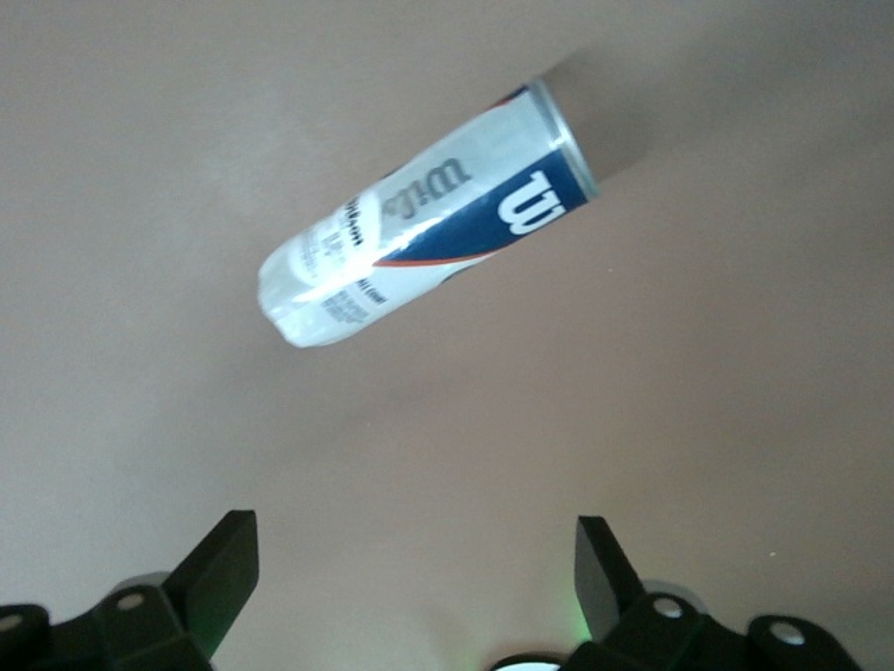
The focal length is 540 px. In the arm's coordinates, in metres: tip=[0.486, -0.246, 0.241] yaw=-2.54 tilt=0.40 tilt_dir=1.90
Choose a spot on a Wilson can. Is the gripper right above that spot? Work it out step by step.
Wilson can: pixel (510, 171)
Where the gripper would land: (473, 269)
Gap right in the picture ≈ 0.024 m
Gap up in the picture ≈ 0.081 m
Picture right, in the arm's axes = (cos(yaw), sin(yaw)) = (cos(-2.54), sin(-2.54)) = (-0.824, -0.566)
Picture up, in the arm's axes = (-sin(yaw), cos(yaw)) = (0.566, -0.824)
Move = gap right × picture right + gap up × picture up = 0.024 × (-0.824, -0.566) + 0.081 × (0.566, -0.824) = (0.026, -0.080) m
New position = tip + move = (0.486, -0.246) + (0.026, -0.080) = (0.512, -0.326) m
Length of the move = √(0.026² + (-0.080)²) = 0.084 m
Lined up (within 0.02 m)? 0.084 ≥ 0.02, so no
